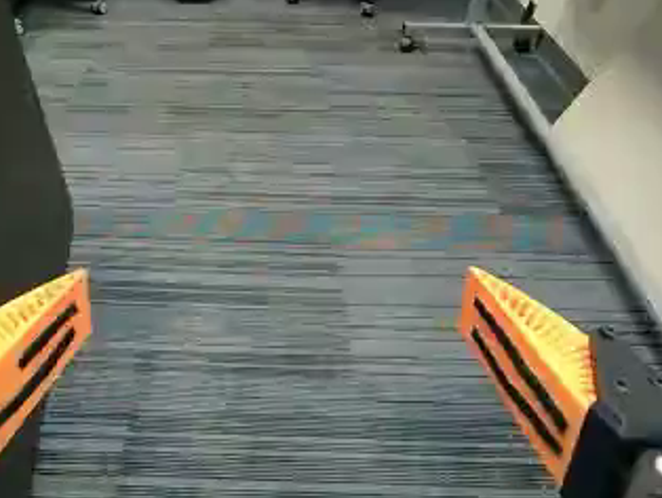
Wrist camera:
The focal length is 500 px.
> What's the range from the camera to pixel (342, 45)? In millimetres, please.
1993 mm
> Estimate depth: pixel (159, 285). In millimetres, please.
1167 mm
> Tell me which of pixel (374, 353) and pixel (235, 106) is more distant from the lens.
pixel (235, 106)
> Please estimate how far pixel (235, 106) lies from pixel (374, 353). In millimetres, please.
963 mm
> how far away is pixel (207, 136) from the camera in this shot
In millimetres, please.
1538 mm
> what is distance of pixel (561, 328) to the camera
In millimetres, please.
159 mm
